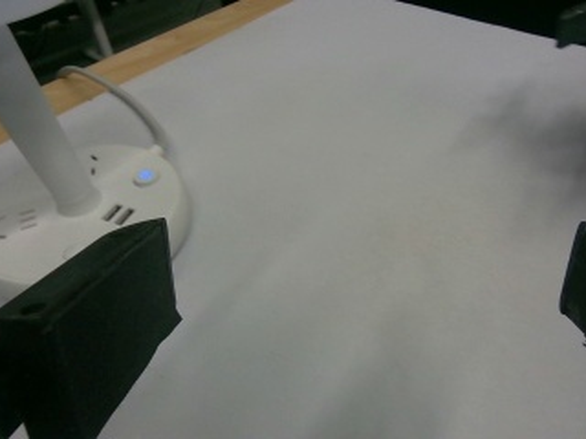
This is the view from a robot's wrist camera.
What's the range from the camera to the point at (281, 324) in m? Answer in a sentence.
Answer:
Looking through the camera, the point at (281, 324) is about 0.220 m away.
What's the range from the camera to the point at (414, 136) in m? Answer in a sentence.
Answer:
Looking through the camera, the point at (414, 136) is about 0.334 m away.
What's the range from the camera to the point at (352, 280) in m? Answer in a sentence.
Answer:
Looking through the camera, the point at (352, 280) is about 0.238 m away.
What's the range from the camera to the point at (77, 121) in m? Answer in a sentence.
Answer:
Looking through the camera, the point at (77, 121) is about 0.357 m away.
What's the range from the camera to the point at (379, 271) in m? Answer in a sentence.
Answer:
Looking through the camera, the point at (379, 271) is about 0.241 m away.
